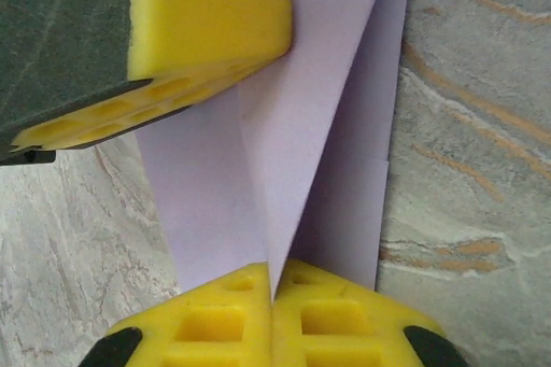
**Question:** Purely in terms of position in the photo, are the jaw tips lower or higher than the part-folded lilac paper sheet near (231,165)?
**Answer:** In the photo, the jaw tips appear lower than the part-folded lilac paper sheet near (231,165).

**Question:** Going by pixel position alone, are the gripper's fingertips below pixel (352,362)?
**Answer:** No.

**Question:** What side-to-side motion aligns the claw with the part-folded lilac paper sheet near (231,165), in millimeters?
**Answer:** I'd say 11 mm to the left.

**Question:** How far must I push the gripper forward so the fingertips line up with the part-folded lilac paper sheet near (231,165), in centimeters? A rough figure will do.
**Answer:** 3 cm from the fingertips.

